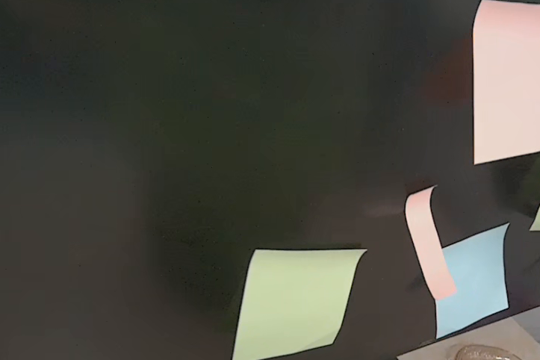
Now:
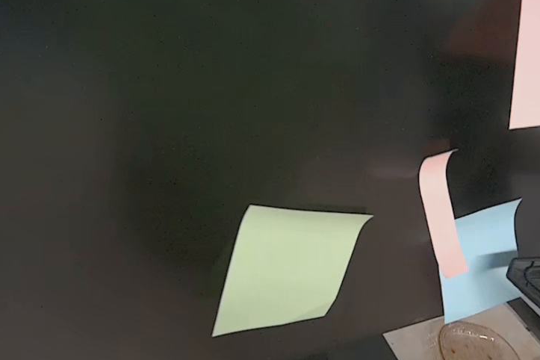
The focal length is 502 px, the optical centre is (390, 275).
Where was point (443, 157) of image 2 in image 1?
[425, 193]
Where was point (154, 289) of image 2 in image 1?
[179, 328]
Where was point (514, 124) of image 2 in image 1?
[481, 159]
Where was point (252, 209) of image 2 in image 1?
[258, 252]
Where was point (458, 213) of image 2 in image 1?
[445, 242]
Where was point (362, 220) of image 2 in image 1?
[358, 254]
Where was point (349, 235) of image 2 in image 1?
[347, 269]
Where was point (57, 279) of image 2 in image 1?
[98, 324]
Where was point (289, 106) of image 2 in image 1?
[281, 165]
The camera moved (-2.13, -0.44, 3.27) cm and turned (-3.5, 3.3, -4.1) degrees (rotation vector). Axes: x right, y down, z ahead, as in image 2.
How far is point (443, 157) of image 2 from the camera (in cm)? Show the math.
Same point in image 1: (425, 193)
Lens distortion: small, but non-square pixels can throw off triangulation
Depth ≈ 28.2 cm
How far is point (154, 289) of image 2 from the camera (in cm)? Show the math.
Same point in image 1: (179, 328)
Lens distortion: small
Corrected for the turn = (179, 328) rotated by (3.5, -3.3, 4.1) degrees = (143, 282)
Parallax in x = 143 - 154 = -11 px
Pixels from centre = 143 - 390 = -247 px
Depth = (focal length * move right - pixels from centre * move ahead) / parallax = (502 * (-2.13) - (-247) * 3.27) / (-11) = (-1069.26 - (-807.69)) / (-11) = -261.57 / (-11) = 23.8 cm
